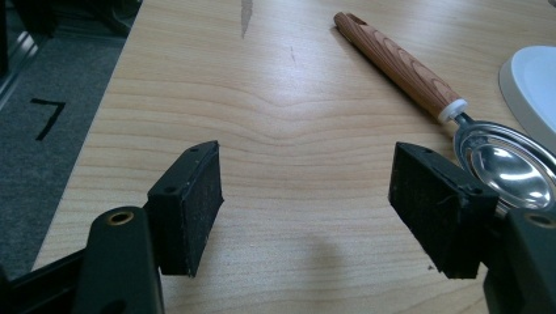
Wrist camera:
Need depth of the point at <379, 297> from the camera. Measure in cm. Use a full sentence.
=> The point at <379, 297> has a depth from the camera of 11.0 centimetres.
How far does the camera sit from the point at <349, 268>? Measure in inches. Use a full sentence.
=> The point at <349, 268> has a depth from the camera of 4.5 inches.
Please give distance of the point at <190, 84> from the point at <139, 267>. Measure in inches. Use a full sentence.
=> The estimated distance from the point at <139, 267> to the point at <190, 84> is 5.0 inches.
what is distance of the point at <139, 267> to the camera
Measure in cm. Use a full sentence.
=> The point at <139, 267> sits 5.2 centimetres from the camera.
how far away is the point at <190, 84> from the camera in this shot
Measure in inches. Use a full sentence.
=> Measured from the camera, the point at <190, 84> is 6.3 inches away.
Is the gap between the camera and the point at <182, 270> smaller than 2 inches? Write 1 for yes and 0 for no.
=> 0
